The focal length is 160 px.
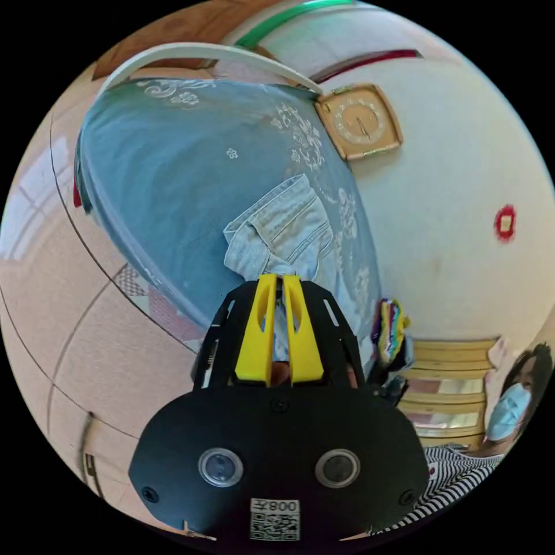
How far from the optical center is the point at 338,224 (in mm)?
672

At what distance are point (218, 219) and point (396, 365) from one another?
82.63 inches

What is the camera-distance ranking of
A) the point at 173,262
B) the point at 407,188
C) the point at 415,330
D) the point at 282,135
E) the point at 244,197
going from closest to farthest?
the point at 173,262 → the point at 244,197 → the point at 282,135 → the point at 407,188 → the point at 415,330

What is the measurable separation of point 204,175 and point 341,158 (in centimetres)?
91.5

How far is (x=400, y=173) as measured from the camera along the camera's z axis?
73.0 centimetres

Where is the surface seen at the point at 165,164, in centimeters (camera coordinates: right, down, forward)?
(-17.7, -18.4, 17.7)

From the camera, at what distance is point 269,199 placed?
333 millimetres

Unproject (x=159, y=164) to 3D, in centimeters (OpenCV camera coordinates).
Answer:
(-18.4, -18.1, 17.0)

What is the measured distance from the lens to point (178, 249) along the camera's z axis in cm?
21.8

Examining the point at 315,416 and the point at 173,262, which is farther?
the point at 173,262

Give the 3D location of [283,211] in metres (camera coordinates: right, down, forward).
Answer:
(0.010, -0.146, 0.320)

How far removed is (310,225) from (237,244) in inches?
8.08

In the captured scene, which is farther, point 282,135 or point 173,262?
point 282,135

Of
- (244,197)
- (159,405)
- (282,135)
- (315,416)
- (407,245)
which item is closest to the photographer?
(315,416)

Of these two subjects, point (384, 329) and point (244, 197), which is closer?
point (244, 197)

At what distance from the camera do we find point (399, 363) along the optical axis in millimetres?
1378

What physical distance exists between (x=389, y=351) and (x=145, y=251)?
5.384ft

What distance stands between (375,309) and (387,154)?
1229mm

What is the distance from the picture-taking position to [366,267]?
1.014 m

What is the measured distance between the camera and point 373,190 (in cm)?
92.9

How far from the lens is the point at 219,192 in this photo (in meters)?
0.257

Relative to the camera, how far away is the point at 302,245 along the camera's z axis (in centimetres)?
37.1

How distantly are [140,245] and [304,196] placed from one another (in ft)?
1.128
